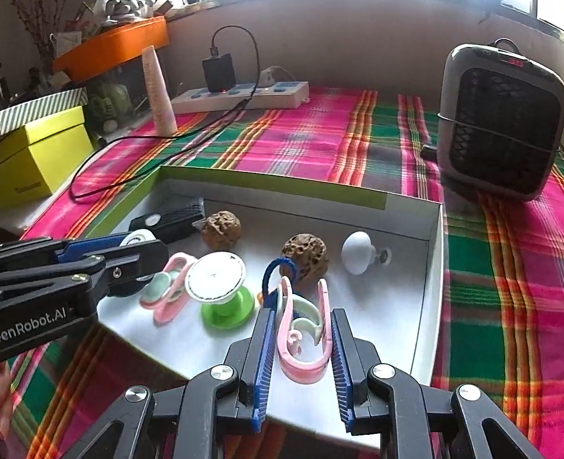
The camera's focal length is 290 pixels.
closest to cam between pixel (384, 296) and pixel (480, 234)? Pixel (384, 296).
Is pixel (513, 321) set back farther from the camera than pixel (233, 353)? Yes.
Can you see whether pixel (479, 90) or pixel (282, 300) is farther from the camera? Pixel (479, 90).
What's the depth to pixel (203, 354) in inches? Approximately 5.8 in.
